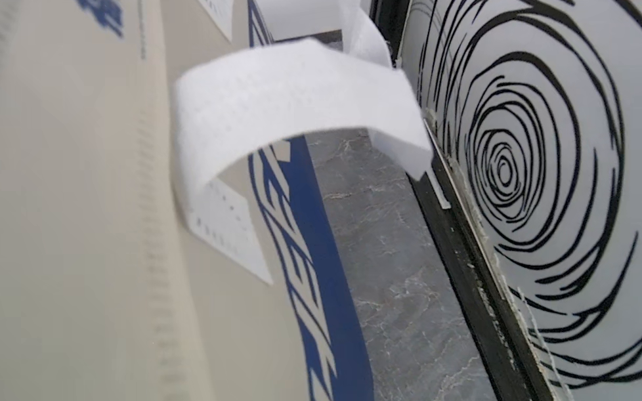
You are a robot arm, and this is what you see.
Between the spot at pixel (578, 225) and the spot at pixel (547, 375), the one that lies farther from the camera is the spot at pixel (547, 375).
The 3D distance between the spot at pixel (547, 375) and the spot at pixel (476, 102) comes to 8 inches.
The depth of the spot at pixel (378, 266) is 13 inches.
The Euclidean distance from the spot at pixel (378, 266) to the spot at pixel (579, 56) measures 7 inches.
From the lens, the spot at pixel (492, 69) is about 14 inches away.
